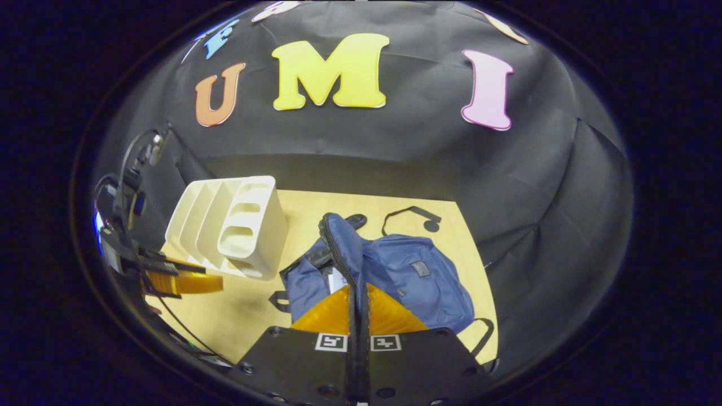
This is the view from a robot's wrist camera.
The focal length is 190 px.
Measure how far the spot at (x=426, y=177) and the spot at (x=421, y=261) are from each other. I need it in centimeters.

34.8 cm

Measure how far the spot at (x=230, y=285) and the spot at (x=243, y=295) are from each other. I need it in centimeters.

5.7 cm

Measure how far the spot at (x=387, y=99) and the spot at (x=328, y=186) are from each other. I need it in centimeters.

40.9 cm

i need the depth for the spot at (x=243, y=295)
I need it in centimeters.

39.5 cm

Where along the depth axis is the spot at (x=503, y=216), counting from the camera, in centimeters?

58.9 cm

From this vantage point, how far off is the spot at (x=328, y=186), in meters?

0.685 m

